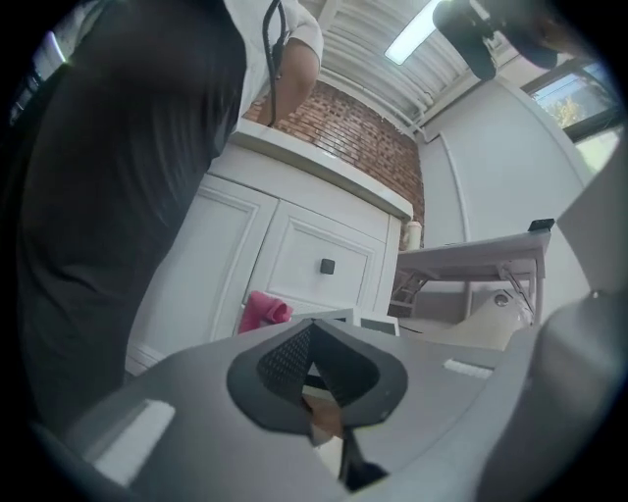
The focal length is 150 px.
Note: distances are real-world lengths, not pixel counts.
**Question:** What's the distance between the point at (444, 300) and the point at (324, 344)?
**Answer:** Around 114.4 cm

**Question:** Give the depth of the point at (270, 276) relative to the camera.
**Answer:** Around 27.1 cm

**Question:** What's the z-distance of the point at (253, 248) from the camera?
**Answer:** Around 26.8 cm

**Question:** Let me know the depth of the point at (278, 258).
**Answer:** Around 28.1 cm

